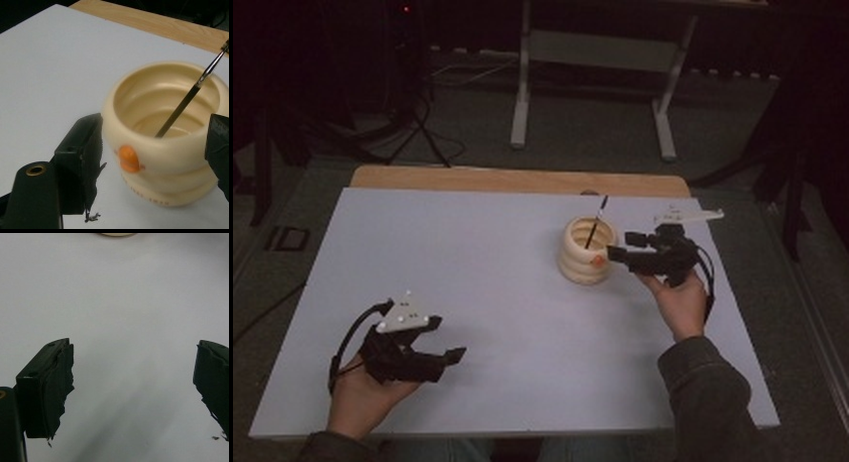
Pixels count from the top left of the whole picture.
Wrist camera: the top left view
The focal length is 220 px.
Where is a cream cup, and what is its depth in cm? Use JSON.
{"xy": [168, 146], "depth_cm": 13.9}
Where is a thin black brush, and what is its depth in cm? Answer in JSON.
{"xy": [201, 76], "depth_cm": 17.6}
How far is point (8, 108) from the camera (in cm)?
33.8
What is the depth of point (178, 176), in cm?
15.7
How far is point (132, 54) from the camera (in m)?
0.38
